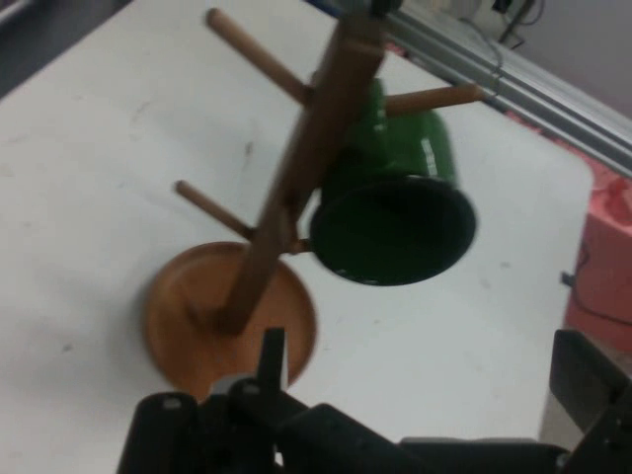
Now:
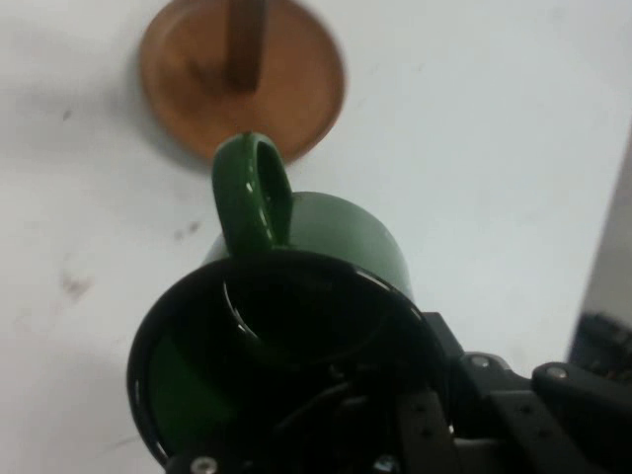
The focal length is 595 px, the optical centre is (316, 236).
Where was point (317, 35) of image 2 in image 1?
[295, 292]
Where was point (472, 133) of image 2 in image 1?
[422, 384]
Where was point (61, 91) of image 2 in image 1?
[68, 327]
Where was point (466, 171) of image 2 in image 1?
[418, 419]
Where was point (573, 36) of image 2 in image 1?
[500, 305]
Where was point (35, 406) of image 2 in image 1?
out of view
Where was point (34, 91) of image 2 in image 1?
[43, 325]
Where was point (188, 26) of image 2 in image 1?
[188, 278]
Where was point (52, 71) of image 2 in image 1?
[63, 309]
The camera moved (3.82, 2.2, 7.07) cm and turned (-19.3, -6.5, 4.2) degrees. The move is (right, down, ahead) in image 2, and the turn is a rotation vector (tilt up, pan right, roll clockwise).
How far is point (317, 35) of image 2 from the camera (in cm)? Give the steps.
Match in image 1: (295, 292)
Lens distortion: small
With the camera's turn undone = (295, 292) rotated by (19.3, 6.5, -4.2) degrees = (360, 87)
Parallax in y = 87 − 35 = 52 px
Pixels from centre = 87 − 236 = -149 px
Depth = (focal length × move down − pixels from centre × move ahead) / parallax = (595 × 2.2 − (-149) × 7.07) / 52 = (1309 − (-1053.43)) / 52 = 2362.43 / 52 = 45.4 cm
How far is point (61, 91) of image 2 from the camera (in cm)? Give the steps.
Match in image 1: (68, 327)
Lens distortion: small
With the camera's turn undone = (68, 327) rotated by (19.3, 6.5, -4.2) degrees = (144, 140)
Parallax in x = 144 − 61 = 83 px
Pixels from centre = 144 − 316 = -172 px
Depth = (focal length × move right − pixels from centre × move ahead) / parallax = (595 × 3.82 − (-172) × 7.07) / 83 = (2272.9 − (-1216.04)) / 83 = 3488.94 / 83 = 42.0 cm
